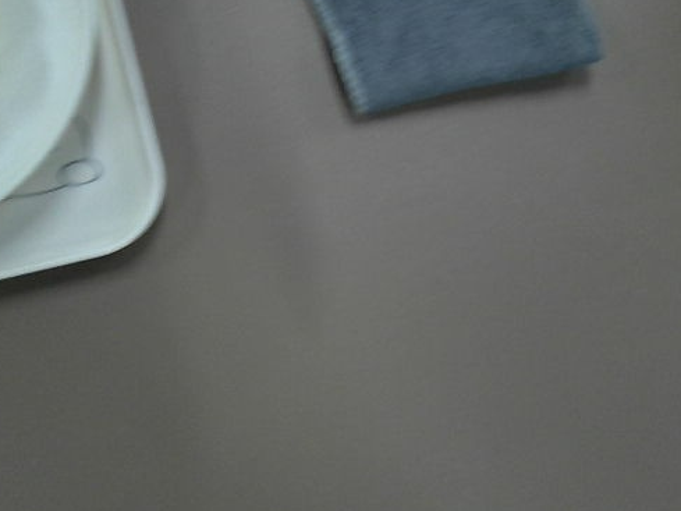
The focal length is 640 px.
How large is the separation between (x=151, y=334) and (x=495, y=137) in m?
0.19

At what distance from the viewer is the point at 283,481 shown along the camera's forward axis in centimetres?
29.3

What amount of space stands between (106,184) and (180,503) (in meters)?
0.15

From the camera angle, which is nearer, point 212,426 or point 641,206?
point 212,426

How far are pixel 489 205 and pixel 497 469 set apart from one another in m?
0.12

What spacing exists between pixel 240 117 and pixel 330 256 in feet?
0.26

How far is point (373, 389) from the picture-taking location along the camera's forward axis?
0.977 feet

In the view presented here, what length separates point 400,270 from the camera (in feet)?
0.99

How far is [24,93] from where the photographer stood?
11.74 inches

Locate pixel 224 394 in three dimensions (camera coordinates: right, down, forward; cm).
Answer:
(-5.2, 6.3, 29.3)

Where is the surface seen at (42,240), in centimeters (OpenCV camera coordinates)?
(-13.8, -0.7, 29.7)

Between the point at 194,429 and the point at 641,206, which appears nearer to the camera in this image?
the point at 194,429

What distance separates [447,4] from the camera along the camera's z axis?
0.31m

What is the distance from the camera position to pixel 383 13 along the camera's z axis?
309 mm

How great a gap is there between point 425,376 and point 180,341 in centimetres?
11.3

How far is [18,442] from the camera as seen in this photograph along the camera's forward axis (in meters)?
0.29

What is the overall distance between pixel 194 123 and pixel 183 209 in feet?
0.13

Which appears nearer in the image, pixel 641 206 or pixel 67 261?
pixel 67 261

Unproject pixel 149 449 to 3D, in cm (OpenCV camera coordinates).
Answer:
(-8.5, 8.6, 29.0)

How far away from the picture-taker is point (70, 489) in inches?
11.30

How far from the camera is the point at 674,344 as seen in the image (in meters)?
0.31
